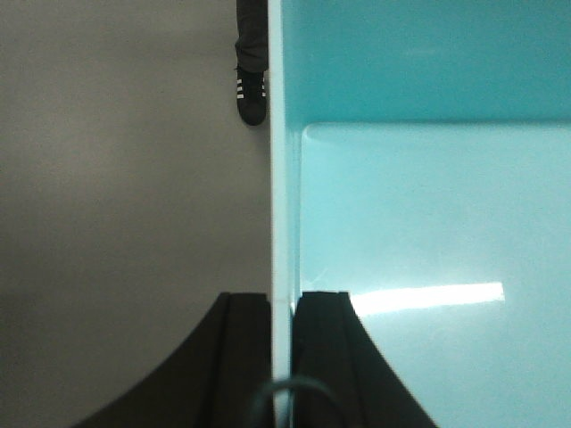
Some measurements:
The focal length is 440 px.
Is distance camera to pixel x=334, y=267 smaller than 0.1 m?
no

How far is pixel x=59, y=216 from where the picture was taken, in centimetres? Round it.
132 cm

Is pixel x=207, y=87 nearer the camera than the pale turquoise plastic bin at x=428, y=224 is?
no

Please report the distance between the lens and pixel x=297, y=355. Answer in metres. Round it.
0.09 m

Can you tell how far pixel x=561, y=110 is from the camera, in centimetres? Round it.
23 cm

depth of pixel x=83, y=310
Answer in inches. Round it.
48 in

